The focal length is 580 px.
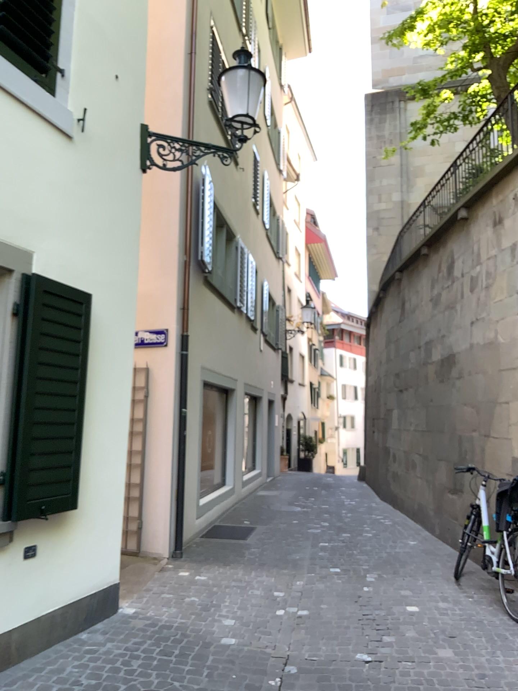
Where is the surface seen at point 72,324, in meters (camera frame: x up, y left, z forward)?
(0.13, 1.29, 3.99)

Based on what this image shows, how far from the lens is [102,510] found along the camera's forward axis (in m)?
4.50

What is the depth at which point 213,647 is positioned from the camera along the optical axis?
398 cm

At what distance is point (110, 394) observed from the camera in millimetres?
4594

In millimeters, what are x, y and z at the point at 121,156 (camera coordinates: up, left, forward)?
(1597, 1185, 4961)

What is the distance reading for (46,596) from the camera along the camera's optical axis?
12.6ft

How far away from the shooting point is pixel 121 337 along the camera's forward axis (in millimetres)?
4789

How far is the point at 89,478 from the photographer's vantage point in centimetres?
434

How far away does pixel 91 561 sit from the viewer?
14.2 ft

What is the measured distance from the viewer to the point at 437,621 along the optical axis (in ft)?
14.6

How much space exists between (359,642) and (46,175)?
12.8 ft

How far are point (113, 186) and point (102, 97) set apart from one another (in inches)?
26.8

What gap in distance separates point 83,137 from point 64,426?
2.14 metres

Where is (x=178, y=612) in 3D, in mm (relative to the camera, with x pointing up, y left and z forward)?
(-2136, 651, 4609)

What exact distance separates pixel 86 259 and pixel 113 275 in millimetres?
398

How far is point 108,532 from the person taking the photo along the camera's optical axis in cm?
456
